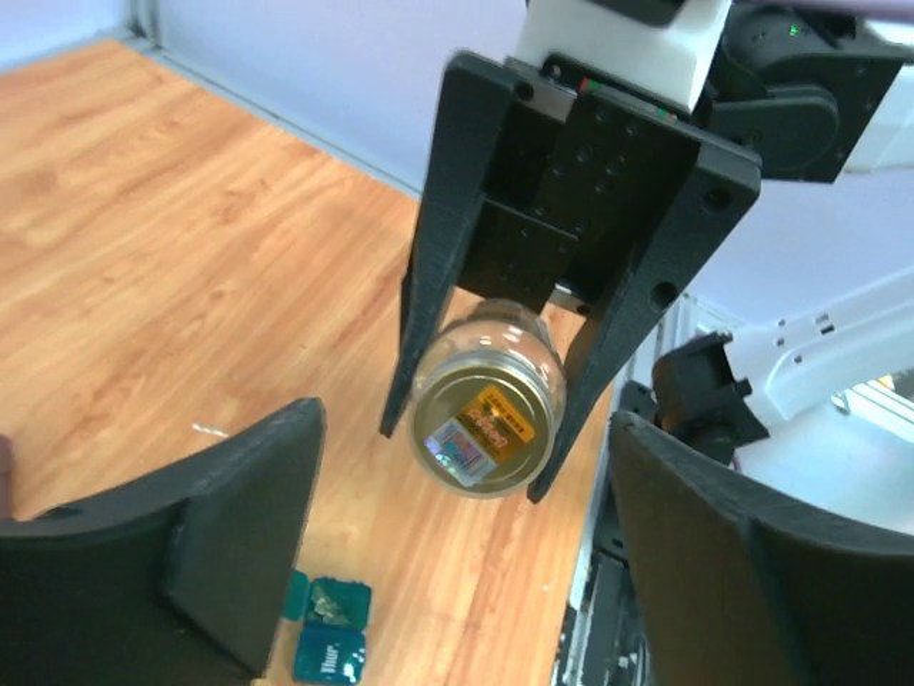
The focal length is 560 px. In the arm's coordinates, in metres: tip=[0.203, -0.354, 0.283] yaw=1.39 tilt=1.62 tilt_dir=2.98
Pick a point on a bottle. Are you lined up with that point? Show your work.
Bottle: pixel (487, 410)
Where the gripper would land, going straight down: (463, 417)
Gap right in the picture ≈ 0.006 m
Gap up in the picture ≈ 0.001 m
Picture right, in the arm's axes = (cos(yaw), sin(yaw)) = (cos(1.39), sin(1.39)) = (0.180, 0.984)
Picture up, in the arm's axes = (-sin(yaw), cos(yaw)) = (-0.984, 0.180)
Move = gap right * picture right + gap up * picture up = 0.006 * (0.180, 0.984) + 0.001 * (-0.984, 0.180) = (0.000, 0.006) m
New position = tip + move = (0.203, -0.354) + (0.000, 0.006) = (0.203, -0.348) m
Distance to move = sqrt(0.000^2 + 0.006^2) = 0.006 m
Lined up (within 0.02 m)? 0.006 < 0.02, so yes
